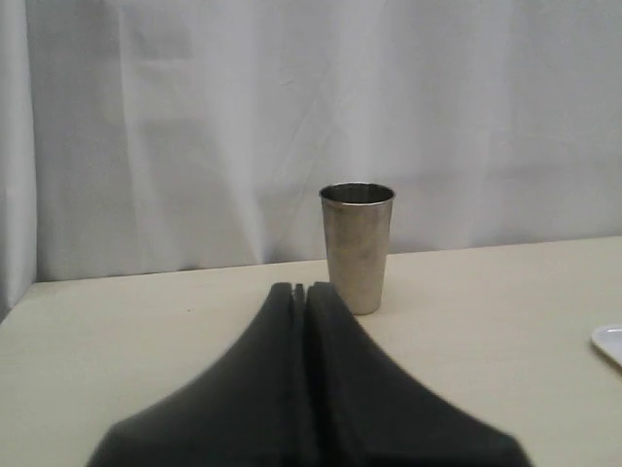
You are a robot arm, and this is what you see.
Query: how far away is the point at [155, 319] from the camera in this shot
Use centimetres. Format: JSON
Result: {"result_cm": 57.4}
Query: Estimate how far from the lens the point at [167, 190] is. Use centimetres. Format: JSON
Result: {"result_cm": 66.0}
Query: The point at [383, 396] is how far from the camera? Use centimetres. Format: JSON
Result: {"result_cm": 6.9}
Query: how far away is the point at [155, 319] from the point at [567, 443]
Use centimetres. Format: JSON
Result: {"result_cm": 43.5}
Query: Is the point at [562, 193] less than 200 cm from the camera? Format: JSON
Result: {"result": true}
